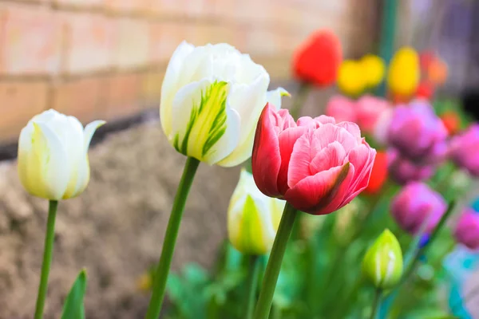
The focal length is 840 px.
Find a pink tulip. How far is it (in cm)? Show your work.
Pixel: (310, 161)
Opposite edges: (255, 143), (368, 179)
Size in the image = √((368 - 255)² + (179 - 143)²) = 119 px
Real size ≈ 6.0 cm
Depth = focal length × real size / size in the image = 840 × 6.0 / 119 = 42.4 cm
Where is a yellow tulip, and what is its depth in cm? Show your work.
Pixel: (252, 217)
Opposite edges: (248, 172), (256, 254)
Size in the image = √((256 - 248)² + (254 - 172)²) = 82 px
Real size ≈ 5.2 cm
Depth = focal length × real size / size in the image = 840 × 5.2 / 82 = 53.3 cm
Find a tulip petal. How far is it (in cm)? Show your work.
Pixel: (267, 154)
Opposite edges: (266, 104), (267, 195)
Size in the image = √((267 - 266)² + (195 - 104)²) = 91 px
Real size ≈ 4.6 cm
Depth = focal length × real size / size in the image = 840 × 4.6 / 91 = 42.5 cm
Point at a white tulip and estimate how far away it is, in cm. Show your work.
Pixel: (214, 102)
Opposite edges: (211, 45), (219, 164)
Size in the image = √((219 - 211)² + (164 - 45)²) = 119 px
Real size ≈ 6.7 cm
Depth = focal length × real size / size in the image = 840 × 6.7 / 119 = 47.3 cm
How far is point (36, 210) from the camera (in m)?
0.72
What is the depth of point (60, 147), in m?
0.48
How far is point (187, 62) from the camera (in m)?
0.48
